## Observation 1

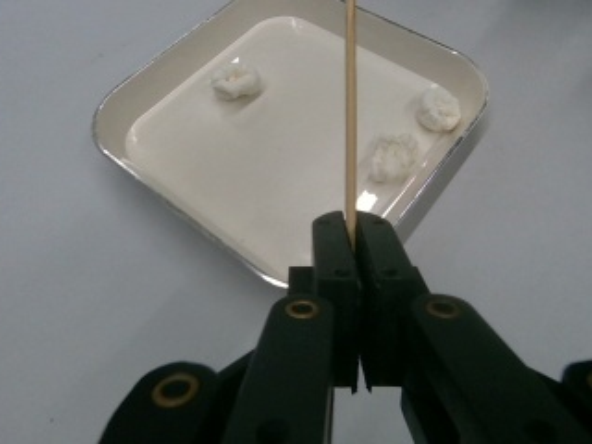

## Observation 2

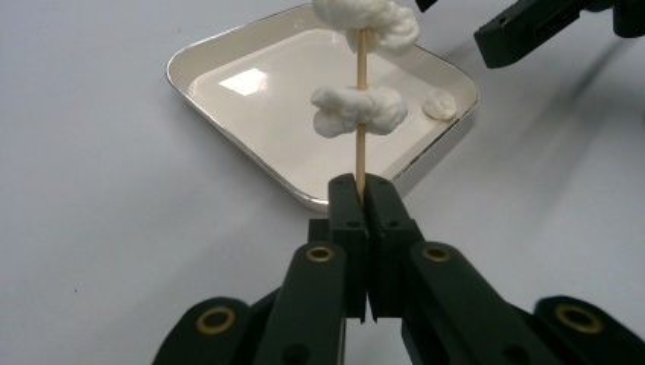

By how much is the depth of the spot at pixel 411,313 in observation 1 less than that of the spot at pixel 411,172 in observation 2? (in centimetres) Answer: 12.0 cm
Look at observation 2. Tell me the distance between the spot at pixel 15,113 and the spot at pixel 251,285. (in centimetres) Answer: about 16.6 cm
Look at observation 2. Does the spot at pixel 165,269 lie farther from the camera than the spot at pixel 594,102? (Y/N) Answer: N
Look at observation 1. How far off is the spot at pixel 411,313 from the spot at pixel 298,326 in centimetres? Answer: about 1.8 cm
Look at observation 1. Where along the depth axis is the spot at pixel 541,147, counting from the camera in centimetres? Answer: about 19.4 cm
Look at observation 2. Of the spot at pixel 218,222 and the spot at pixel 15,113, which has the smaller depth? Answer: the spot at pixel 218,222
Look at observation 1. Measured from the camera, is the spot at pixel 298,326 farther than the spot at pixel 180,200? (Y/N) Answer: N
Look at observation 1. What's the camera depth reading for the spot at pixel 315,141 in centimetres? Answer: about 20.0 cm
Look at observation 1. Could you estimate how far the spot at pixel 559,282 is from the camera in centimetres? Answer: about 16.3 cm
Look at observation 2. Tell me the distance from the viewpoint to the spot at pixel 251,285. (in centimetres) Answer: about 13.6 cm
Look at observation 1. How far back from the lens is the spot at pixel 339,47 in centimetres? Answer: about 23.1 cm
